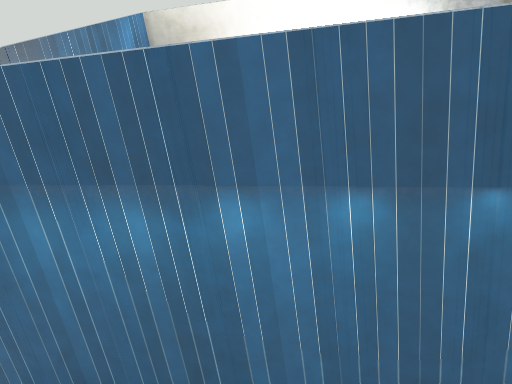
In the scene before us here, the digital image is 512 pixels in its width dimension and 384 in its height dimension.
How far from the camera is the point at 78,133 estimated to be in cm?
197.1

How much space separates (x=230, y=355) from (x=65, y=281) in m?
0.909

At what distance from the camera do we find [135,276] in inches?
88.84

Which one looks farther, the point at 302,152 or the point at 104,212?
the point at 104,212

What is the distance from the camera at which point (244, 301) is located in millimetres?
2192

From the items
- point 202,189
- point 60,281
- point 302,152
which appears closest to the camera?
point 302,152

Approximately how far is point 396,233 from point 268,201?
530mm

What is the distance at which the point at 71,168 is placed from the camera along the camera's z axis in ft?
6.743

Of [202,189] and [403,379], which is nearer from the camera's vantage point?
[202,189]

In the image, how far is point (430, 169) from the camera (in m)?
1.741

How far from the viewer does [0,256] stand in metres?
2.376

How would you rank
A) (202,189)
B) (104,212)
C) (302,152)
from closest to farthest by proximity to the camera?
(302,152), (202,189), (104,212)

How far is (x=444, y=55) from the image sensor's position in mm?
1562

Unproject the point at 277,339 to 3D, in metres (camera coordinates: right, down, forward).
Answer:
(0.103, 0.707, 2.254)

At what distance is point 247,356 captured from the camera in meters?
2.343

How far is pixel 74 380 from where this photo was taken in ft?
8.839

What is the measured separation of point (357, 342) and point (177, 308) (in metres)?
0.869

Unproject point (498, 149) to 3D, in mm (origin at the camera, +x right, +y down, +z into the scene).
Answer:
(857, -150, 1661)

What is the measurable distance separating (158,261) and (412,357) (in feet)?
4.083

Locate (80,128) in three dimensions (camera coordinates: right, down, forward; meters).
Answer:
(-0.731, -0.264, 1.958)

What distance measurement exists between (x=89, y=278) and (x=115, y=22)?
113.19 inches

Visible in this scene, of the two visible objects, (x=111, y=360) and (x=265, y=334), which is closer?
(x=265, y=334)

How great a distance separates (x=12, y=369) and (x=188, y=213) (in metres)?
1.650
